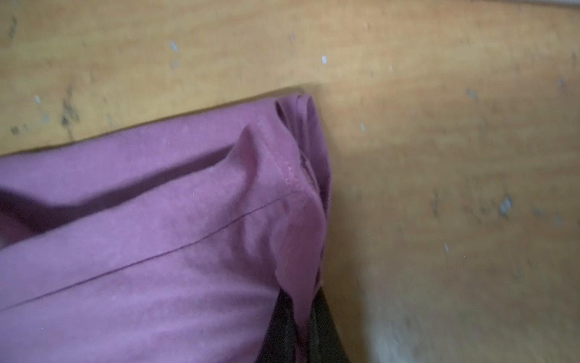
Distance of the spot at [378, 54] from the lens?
11.2 centimeters.
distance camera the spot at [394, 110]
10.7 centimeters.
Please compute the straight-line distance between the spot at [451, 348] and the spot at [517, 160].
8.9 centimeters.
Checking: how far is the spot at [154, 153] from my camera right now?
10.4 centimeters.
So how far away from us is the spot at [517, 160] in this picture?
10.0 centimeters.
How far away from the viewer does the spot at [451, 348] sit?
9.2 centimeters.
